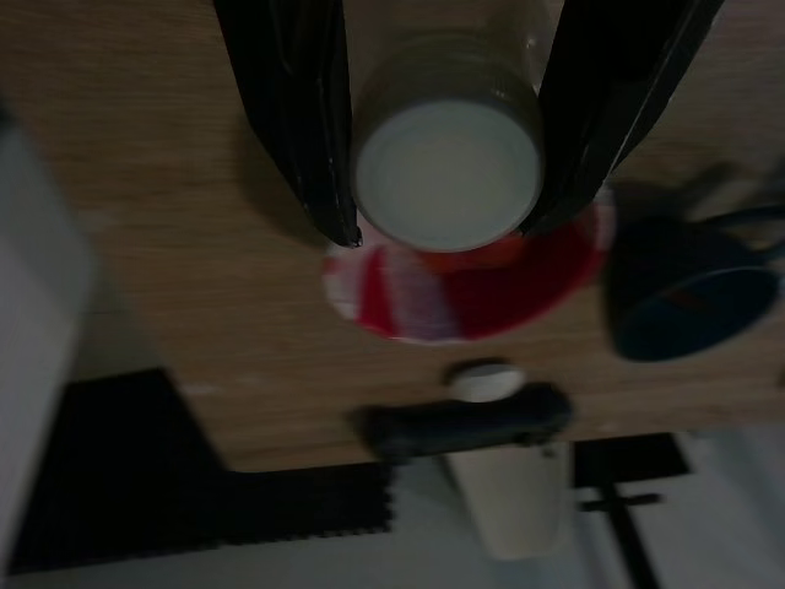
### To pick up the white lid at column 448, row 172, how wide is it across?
About 3.2 cm

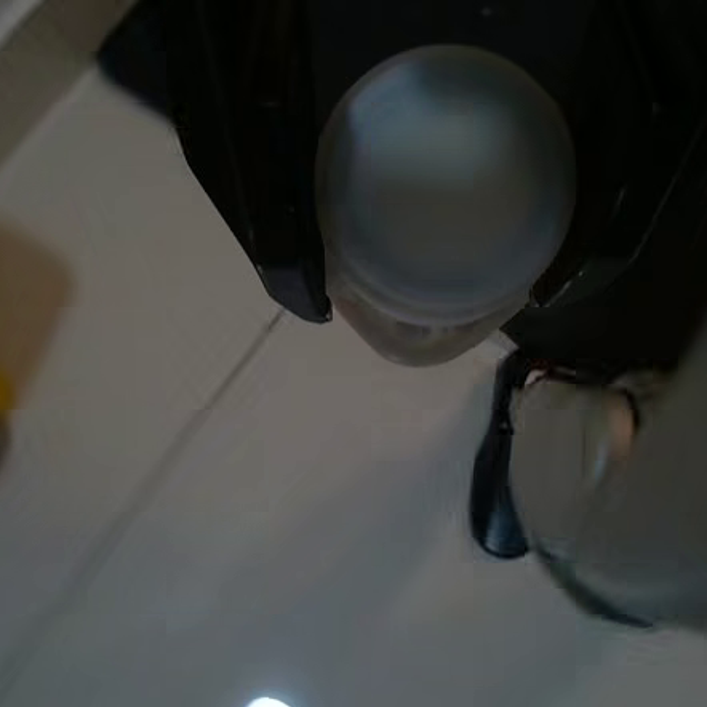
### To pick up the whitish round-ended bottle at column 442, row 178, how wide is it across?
About 3.4 cm

